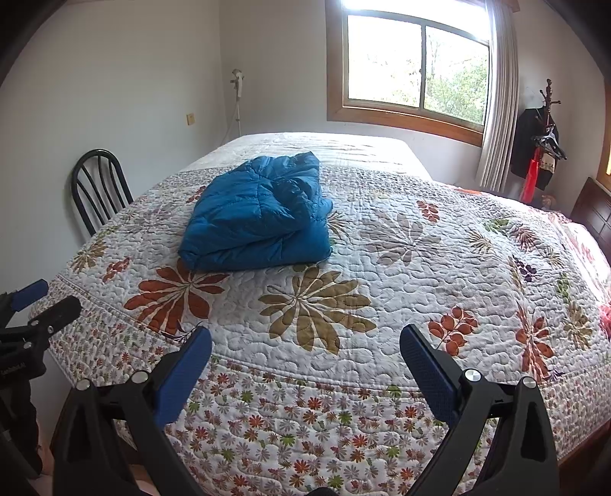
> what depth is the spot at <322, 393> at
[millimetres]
211 millimetres
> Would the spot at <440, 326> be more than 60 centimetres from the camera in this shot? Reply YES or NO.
NO
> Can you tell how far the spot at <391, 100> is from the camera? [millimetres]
1628 millimetres
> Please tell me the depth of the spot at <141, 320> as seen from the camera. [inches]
11 inches
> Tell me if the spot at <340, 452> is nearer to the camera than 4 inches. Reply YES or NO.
NO
